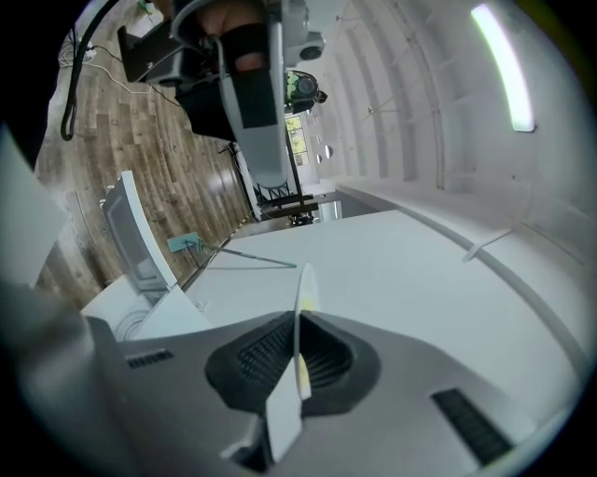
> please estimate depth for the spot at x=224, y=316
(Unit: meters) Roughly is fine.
0.6m
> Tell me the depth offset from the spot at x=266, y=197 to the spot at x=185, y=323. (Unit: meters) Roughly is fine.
-2.6m
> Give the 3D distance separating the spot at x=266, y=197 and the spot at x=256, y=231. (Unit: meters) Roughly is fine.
0.9m
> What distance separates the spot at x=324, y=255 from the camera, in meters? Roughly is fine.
0.9m
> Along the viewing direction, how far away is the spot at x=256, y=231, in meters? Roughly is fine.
2.5m
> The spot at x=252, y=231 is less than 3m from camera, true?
yes
